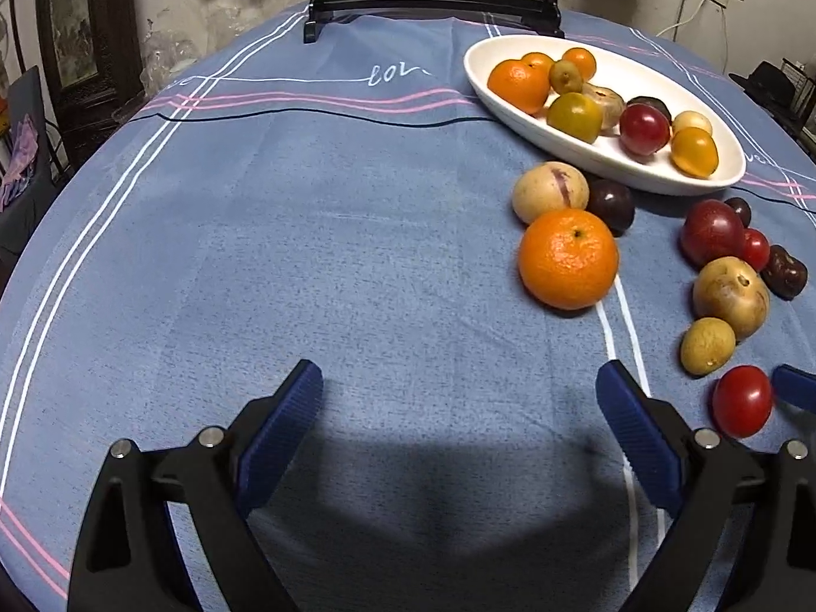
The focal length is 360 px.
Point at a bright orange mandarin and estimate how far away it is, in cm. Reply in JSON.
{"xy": [568, 256], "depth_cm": 13.9}
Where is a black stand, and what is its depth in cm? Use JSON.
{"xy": [538, 13], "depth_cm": 44.6}
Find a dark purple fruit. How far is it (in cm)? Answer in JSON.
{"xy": [610, 199], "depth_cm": 18.0}
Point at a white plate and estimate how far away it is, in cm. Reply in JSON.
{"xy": [617, 71], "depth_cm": 33.3}
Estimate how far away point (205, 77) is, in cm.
26.3
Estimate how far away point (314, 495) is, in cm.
9.6
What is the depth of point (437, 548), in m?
0.09
